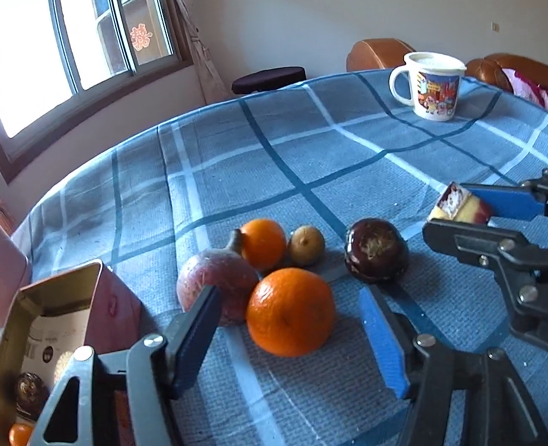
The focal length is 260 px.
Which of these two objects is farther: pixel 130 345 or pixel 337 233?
pixel 337 233

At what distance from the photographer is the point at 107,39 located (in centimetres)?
108.1

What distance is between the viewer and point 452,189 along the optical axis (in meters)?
0.108

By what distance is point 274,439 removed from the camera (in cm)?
9.6

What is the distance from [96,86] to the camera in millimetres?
1058

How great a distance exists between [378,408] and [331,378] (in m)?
0.031

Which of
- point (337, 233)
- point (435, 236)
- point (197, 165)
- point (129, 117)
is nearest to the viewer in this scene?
point (435, 236)

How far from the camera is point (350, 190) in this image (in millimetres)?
234

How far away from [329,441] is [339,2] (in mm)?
2552

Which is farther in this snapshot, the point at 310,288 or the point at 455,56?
the point at 455,56

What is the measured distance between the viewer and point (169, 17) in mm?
1516

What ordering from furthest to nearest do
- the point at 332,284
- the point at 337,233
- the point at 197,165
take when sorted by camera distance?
the point at 197,165, the point at 337,233, the point at 332,284

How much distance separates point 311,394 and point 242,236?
105 mm

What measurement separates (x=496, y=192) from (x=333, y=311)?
0.112 metres

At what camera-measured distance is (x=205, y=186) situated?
0.907 feet

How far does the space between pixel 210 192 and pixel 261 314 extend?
0.180 meters

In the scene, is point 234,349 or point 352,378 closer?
point 352,378

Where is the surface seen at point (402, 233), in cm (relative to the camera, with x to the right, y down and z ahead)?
(9.8, 0.8, 17.9)

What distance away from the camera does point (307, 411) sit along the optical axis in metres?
0.105

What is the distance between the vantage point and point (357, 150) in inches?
11.08

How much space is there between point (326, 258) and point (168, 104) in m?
1.924

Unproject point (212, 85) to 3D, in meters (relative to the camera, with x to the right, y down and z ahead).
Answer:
(-0.568, -1.232, 2.043)

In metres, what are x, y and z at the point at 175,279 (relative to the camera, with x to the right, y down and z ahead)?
(-0.080, 0.045, 0.194)
